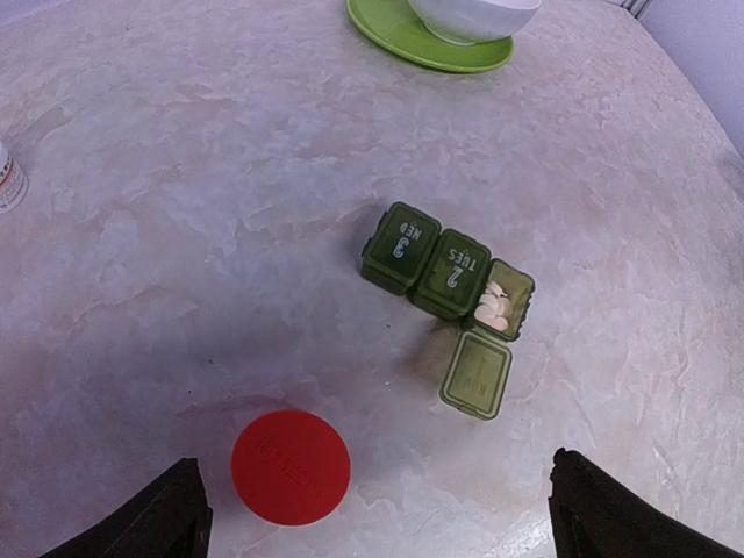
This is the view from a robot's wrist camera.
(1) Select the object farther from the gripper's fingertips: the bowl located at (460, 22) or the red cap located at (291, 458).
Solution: The bowl
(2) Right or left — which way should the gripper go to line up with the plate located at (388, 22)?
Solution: Right
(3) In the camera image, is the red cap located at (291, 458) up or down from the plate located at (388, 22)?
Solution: Down
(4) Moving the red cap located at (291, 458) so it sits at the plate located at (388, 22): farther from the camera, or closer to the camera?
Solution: Farther
